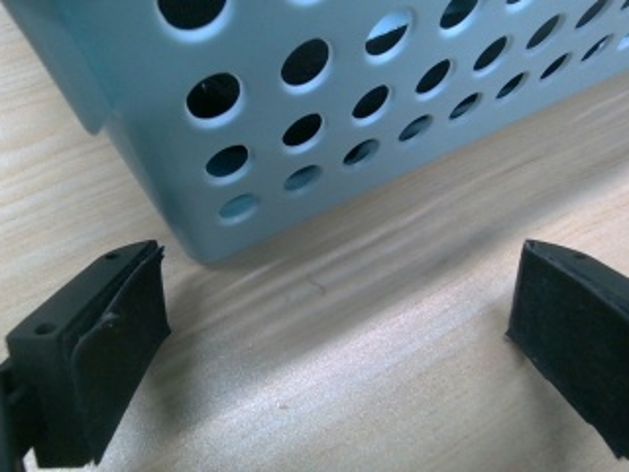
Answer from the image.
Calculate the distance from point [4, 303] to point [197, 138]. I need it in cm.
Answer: 7 cm
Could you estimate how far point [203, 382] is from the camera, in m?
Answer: 0.09 m
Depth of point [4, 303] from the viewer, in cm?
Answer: 10 cm
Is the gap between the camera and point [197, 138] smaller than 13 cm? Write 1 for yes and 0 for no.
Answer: 1
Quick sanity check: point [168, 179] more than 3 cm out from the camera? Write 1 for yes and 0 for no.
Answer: 1
